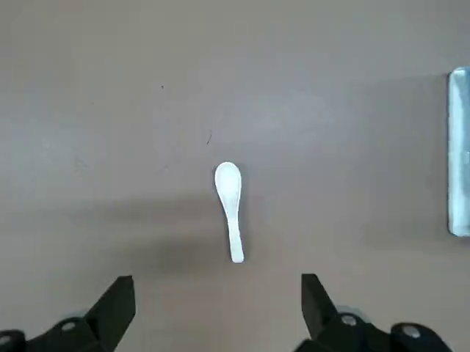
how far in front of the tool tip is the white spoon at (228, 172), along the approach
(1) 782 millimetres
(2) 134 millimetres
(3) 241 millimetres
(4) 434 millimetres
3
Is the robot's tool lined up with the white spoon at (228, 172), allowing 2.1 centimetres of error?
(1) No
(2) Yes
1
